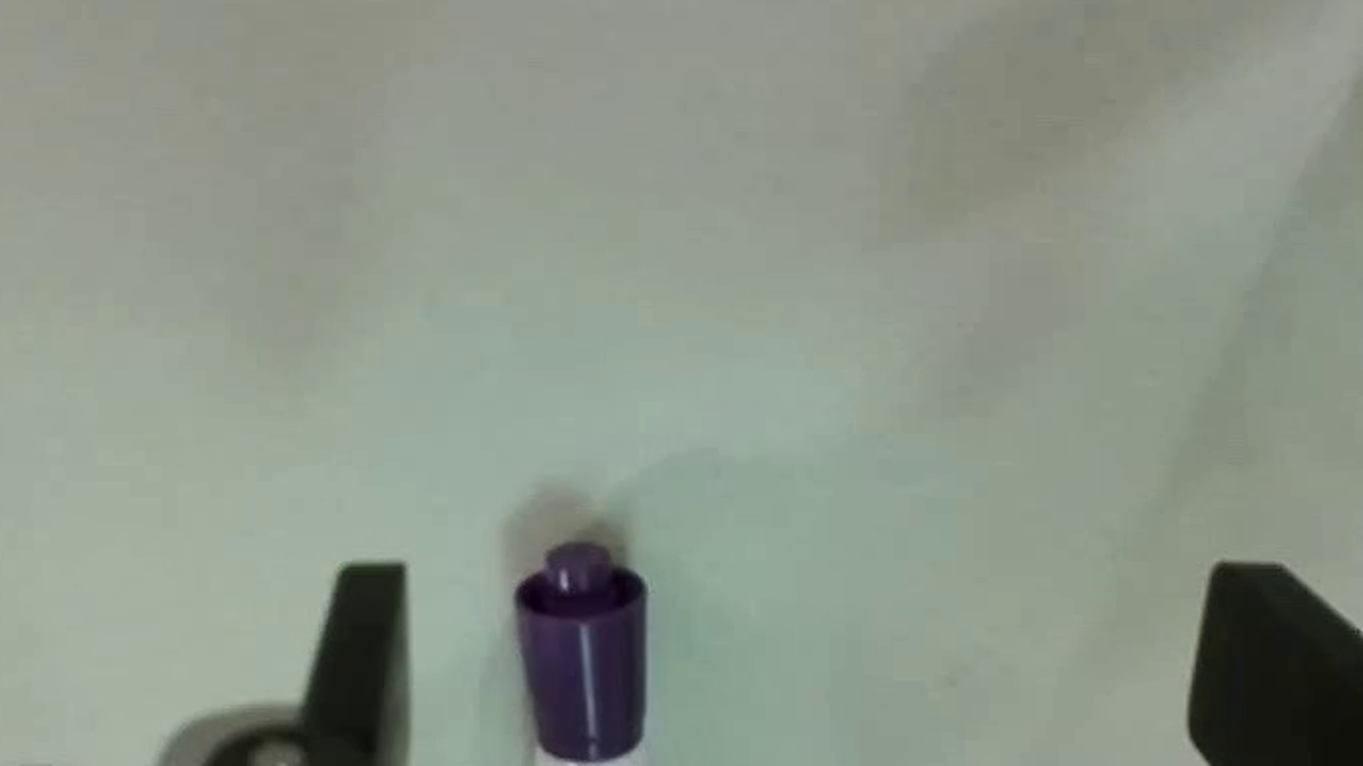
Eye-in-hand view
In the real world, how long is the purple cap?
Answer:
3 cm.
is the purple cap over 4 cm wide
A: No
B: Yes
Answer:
A
